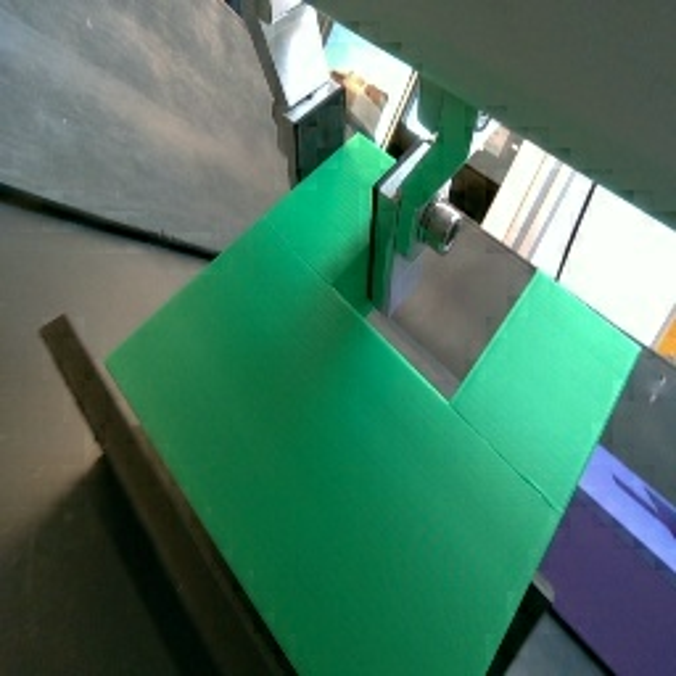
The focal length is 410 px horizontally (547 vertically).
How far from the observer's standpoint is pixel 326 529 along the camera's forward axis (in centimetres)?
8.8

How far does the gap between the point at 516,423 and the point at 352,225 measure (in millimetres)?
61

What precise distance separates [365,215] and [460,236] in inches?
18.95

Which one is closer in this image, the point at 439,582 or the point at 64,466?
the point at 439,582

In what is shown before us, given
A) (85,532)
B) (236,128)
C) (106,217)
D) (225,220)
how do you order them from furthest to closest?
(236,128), (225,220), (106,217), (85,532)

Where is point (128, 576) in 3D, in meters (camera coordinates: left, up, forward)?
(0.053, -0.047, 0.107)

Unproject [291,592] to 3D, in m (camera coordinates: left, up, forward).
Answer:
(0.008, -0.039, 0.083)

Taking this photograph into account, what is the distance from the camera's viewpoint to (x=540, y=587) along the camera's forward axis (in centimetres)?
11.5

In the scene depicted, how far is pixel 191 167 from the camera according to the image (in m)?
0.324

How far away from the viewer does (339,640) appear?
0.262ft

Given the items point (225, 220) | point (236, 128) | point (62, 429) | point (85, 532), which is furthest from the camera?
point (236, 128)

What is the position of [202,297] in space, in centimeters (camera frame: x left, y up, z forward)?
(3.5, 0.8, 11.4)

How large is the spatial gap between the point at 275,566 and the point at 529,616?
0.076m

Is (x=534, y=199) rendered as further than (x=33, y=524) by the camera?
Yes

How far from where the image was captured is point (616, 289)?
1.039 m

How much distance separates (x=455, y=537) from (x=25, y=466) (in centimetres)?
11.5

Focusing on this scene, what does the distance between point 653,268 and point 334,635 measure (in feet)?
4.053

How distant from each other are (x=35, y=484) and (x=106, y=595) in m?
0.033

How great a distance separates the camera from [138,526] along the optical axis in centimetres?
12.0

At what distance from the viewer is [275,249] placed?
0.393ft

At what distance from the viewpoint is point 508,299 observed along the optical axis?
53.1 centimetres

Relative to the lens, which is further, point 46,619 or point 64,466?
point 64,466

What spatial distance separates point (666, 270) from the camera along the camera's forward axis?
3.261ft
